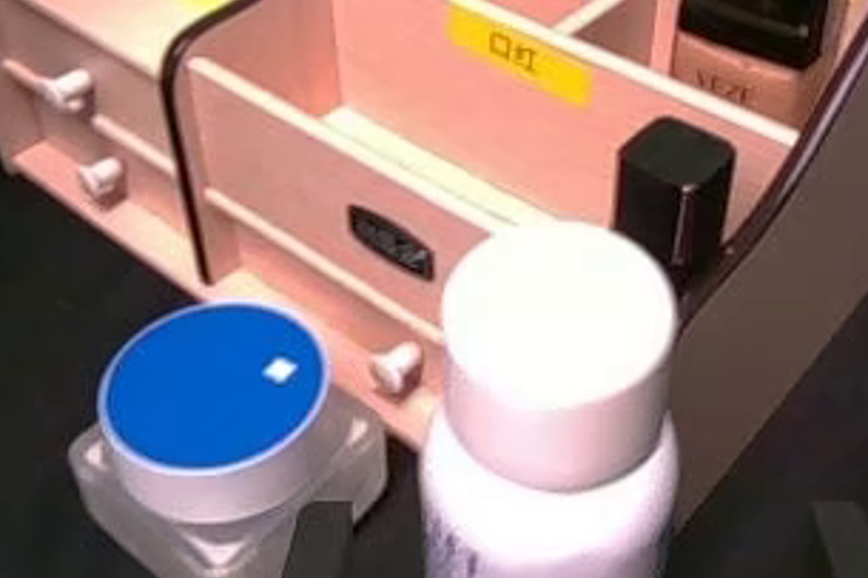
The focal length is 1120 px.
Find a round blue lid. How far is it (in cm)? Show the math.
Pixel: (214, 382)
Edges: (101, 387), (325, 387)
Apparent size = 325 - 101 = 224 px
Real size ≈ 5.3 cm
Distance from the camera = focal length * real size / apparent size = 1120 * 5.3 / 224 = 26.5 cm
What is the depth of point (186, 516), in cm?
25.4
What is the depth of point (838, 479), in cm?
31.5
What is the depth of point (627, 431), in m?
0.161
